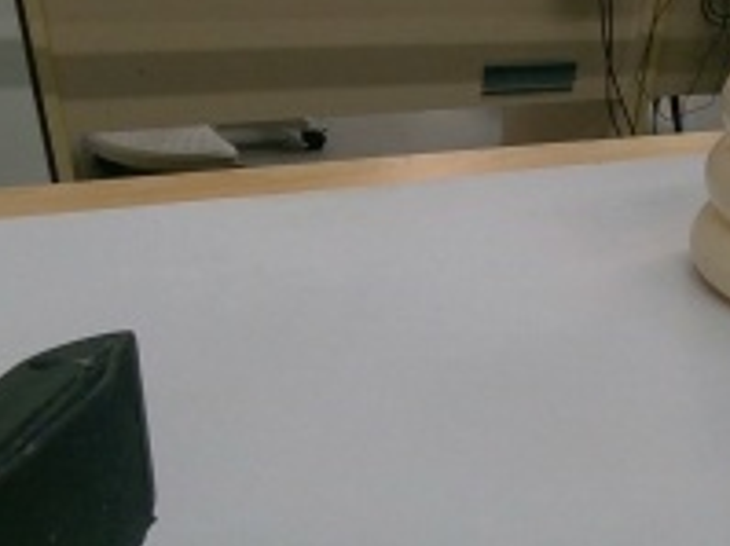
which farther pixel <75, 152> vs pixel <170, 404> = pixel <75, 152>
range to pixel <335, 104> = 60.3 inches
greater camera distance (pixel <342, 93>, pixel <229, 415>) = pixel <342, 93>
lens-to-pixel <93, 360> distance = 3.3 inches
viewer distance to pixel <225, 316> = 12.8 inches
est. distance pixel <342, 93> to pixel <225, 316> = 49.1 inches
